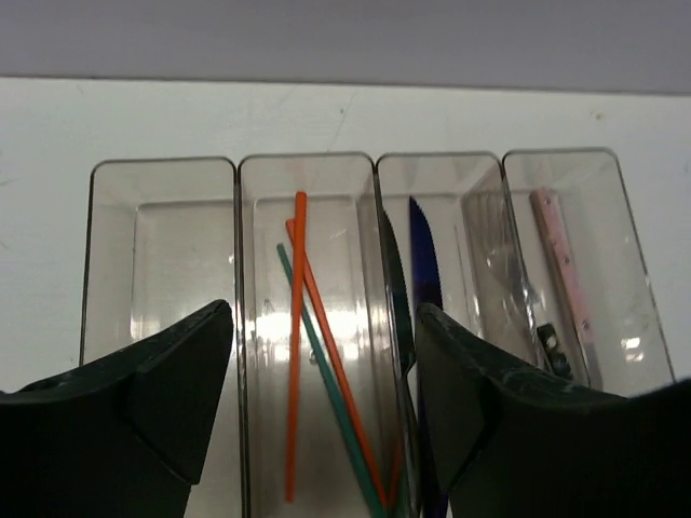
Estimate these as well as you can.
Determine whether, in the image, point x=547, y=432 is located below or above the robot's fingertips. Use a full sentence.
Point x=547, y=432 appears below the robot's fingertips in the image.
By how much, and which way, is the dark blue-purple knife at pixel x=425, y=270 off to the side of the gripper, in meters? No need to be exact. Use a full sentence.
The left/right displacement of the dark blue-purple knife at pixel x=425, y=270 relative to the tool tip is 0.07 m to the right.
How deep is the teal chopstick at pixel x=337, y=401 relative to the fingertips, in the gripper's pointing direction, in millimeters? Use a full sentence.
In the gripper's forward direction, the gap from the tips to the teal chopstick at pixel x=337, y=401 measures 20 mm.
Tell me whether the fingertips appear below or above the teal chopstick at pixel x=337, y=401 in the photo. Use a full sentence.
In the photo, the fingertips are above the teal chopstick at pixel x=337, y=401.
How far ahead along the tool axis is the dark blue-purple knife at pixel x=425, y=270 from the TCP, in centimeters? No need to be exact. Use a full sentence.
The approach depth from the fingertips to the dark blue-purple knife at pixel x=425, y=270 is about 10 cm.
